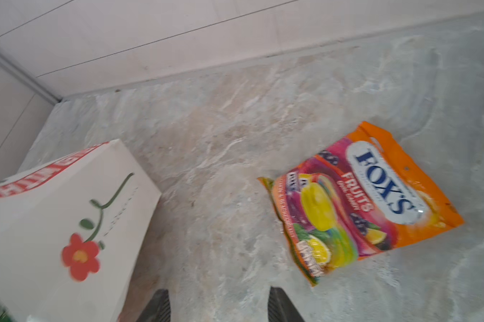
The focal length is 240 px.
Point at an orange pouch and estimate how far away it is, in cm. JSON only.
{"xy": [357, 203], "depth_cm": 26.7}
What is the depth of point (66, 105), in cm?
72.7
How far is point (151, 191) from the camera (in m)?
0.393
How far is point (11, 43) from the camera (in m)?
0.629
